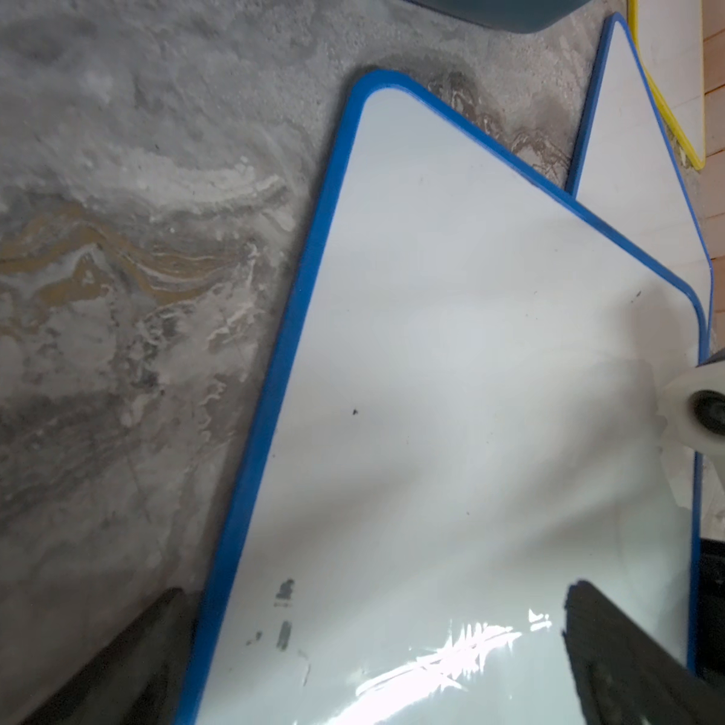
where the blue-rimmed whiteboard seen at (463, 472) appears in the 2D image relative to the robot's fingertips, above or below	Above.
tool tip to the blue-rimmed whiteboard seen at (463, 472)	6.5 cm.
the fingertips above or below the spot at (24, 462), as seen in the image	Below.
